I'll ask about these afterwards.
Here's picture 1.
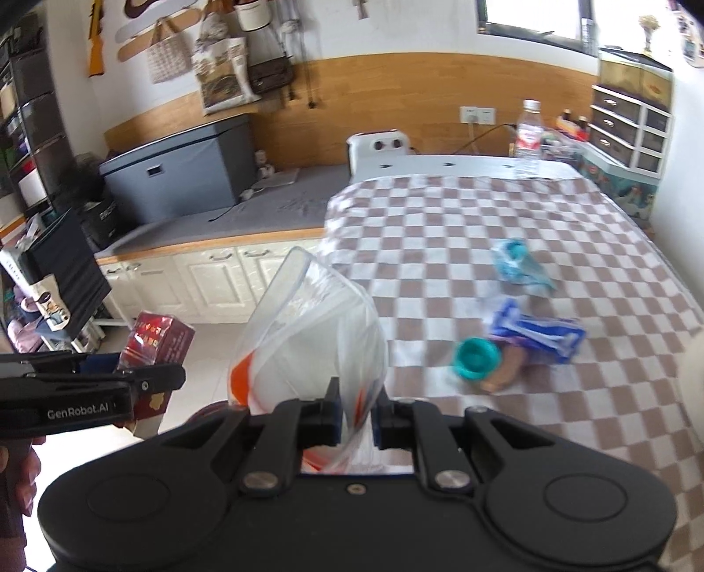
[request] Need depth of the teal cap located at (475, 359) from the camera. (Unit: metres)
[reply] 0.351 metres
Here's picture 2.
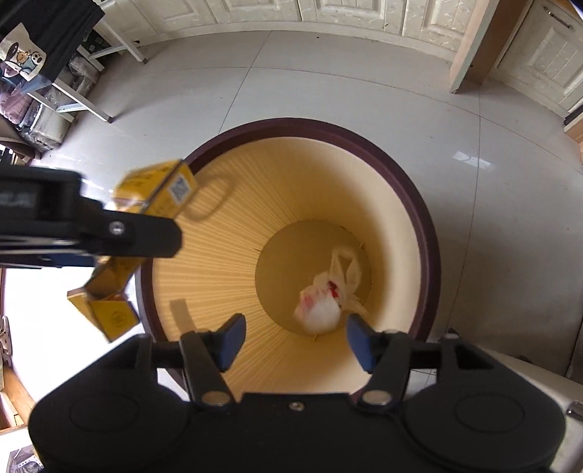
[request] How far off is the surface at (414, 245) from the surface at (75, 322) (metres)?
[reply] 1.233 metres
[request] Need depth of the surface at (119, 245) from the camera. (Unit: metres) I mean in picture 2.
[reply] 0.083 metres
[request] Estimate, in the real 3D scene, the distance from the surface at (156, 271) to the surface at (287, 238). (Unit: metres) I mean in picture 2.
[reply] 0.226 metres
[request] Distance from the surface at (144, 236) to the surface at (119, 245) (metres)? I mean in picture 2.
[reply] 0.010 metres
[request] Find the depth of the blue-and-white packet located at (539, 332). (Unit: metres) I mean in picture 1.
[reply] 0.313 metres
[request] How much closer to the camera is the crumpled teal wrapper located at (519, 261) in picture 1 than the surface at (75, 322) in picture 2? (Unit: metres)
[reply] 0.441 metres
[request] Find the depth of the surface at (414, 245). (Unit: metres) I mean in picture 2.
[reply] 0.191 metres
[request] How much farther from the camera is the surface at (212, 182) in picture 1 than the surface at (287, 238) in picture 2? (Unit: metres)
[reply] 0.787 metres
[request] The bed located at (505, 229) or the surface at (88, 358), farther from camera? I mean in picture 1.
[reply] the bed located at (505, 229)
